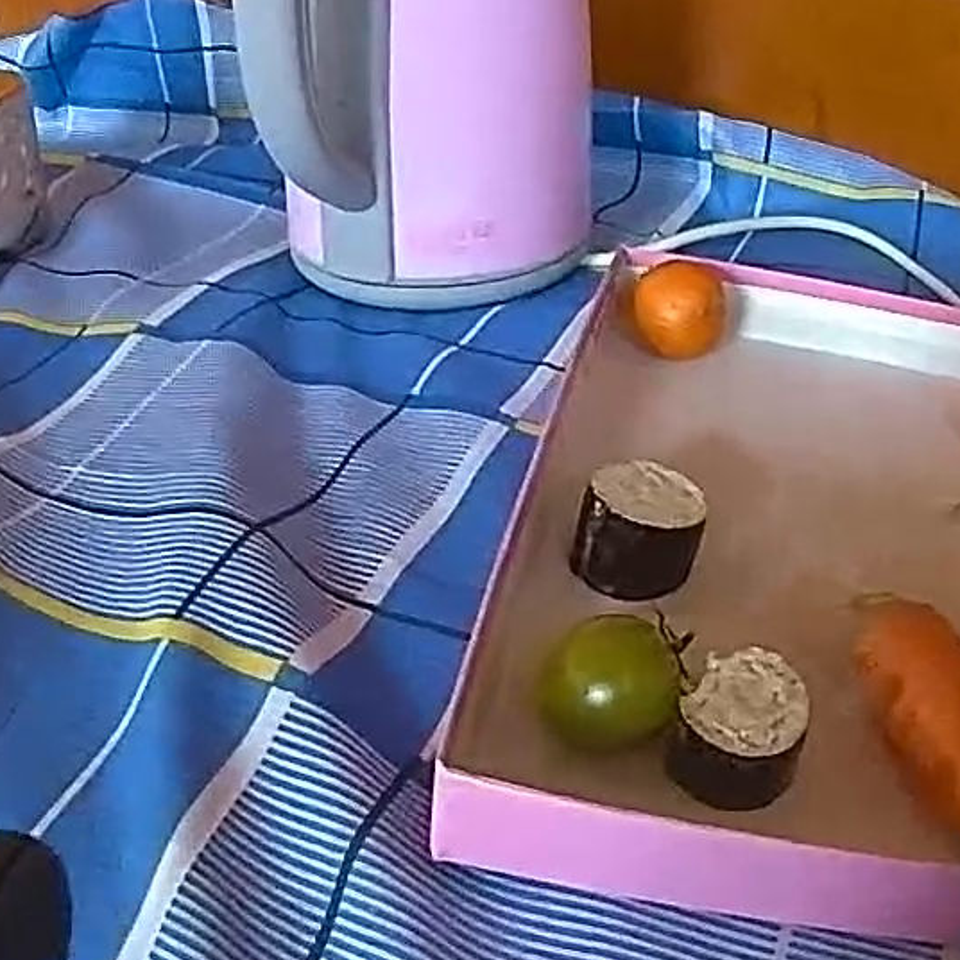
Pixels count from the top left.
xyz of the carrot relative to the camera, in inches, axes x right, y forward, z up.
3.9, 10.1, -1.5
